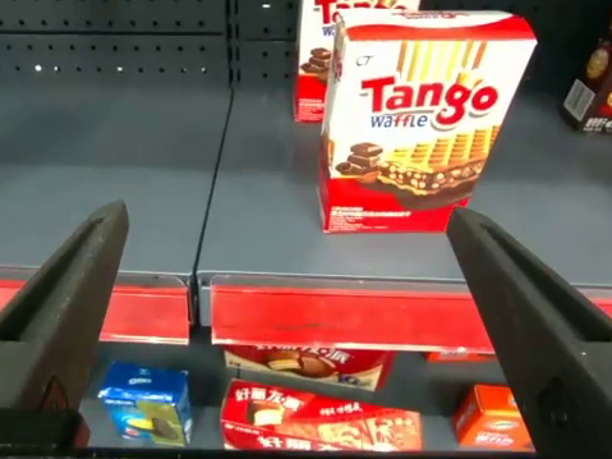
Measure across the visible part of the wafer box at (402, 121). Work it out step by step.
True span ≈ 10.3 cm
Edge pixels: (324, 121), (503, 123)
Span in the image = √((503 − 324)² + (123 − 121)²) = 179 px
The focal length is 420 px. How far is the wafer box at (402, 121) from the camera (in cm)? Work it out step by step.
Depth = focal length × true span / span in the image = 420 × 10.3 / 179 = 24.2 cm
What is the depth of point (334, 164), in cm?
25.9
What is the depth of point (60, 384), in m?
0.08
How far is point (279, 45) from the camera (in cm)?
43.7
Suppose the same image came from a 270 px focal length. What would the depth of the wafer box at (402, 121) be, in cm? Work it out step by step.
Depth = focal length × true span / span in the image = 270 × 10.3 / 179 = 15.5 cm
